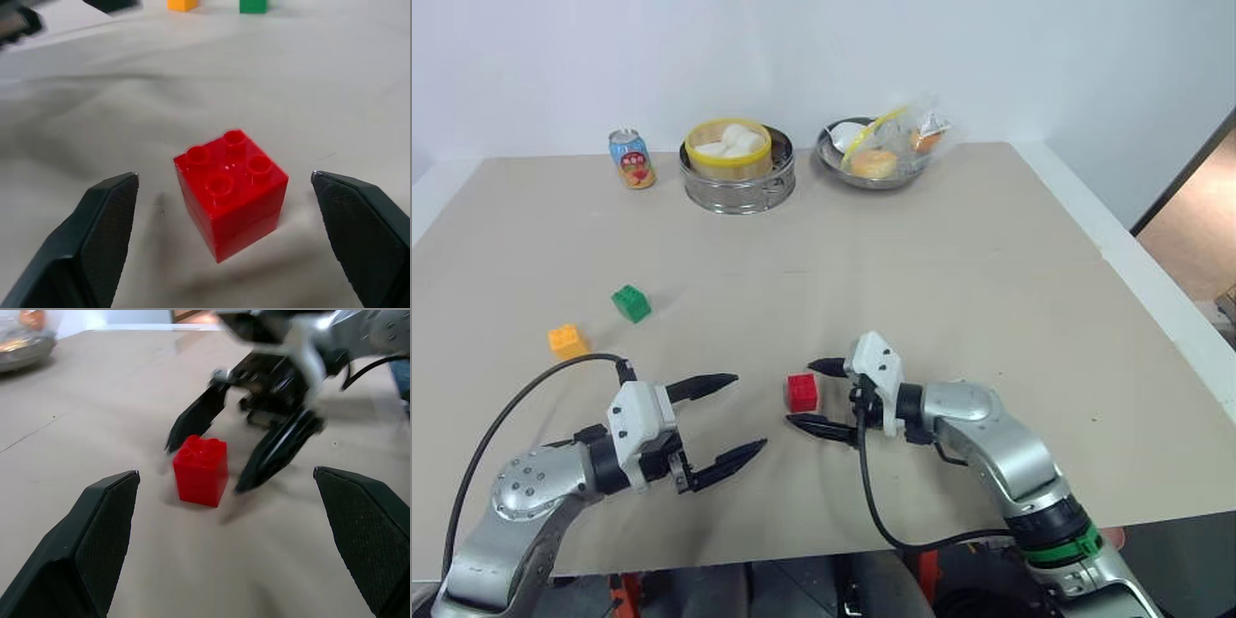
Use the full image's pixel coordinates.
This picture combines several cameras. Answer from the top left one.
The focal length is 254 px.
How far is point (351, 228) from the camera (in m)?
0.074
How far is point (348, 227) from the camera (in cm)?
7.7
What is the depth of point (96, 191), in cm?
7.5
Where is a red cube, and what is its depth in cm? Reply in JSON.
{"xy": [230, 193], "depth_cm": 8.0}
